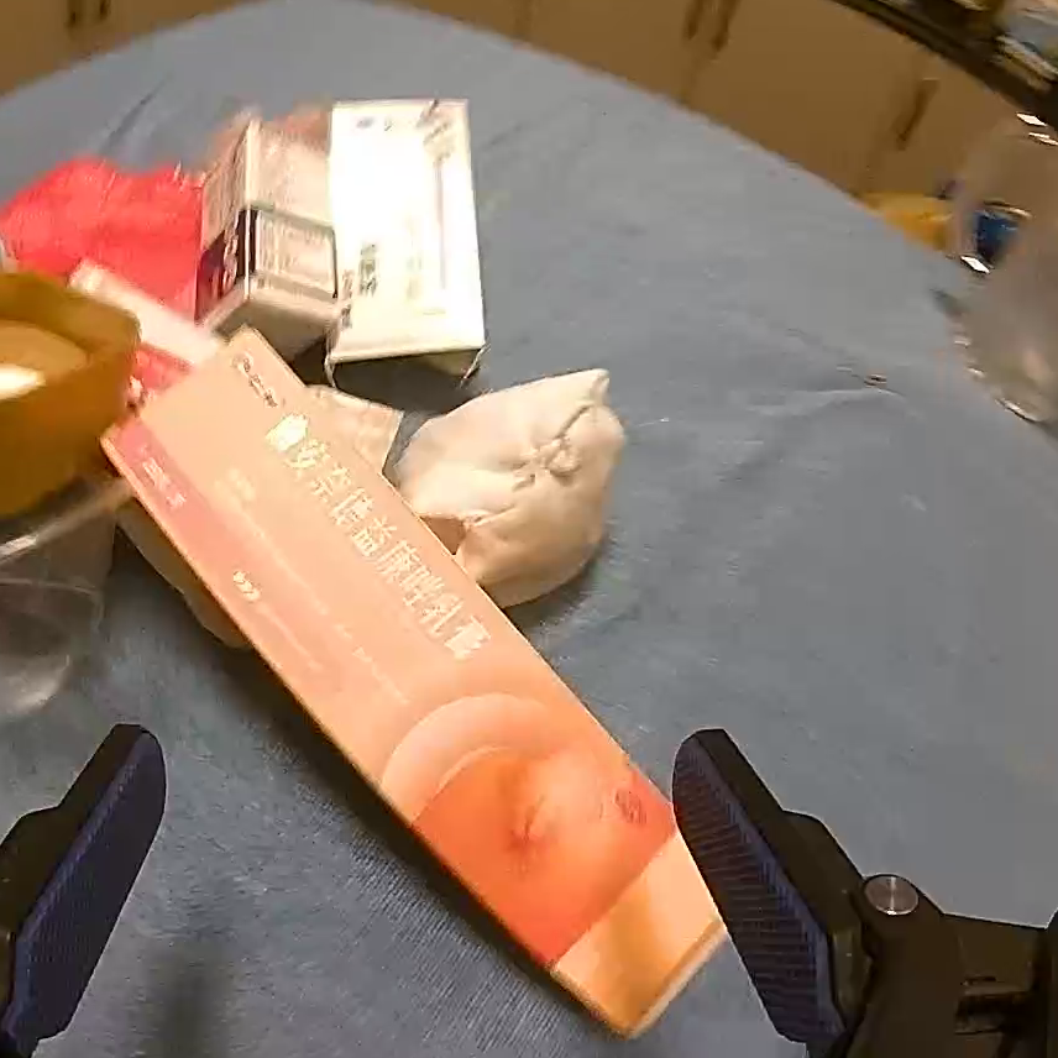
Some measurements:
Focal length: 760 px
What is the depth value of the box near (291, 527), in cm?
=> 16.9 cm
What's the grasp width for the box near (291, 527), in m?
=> 0.047 m
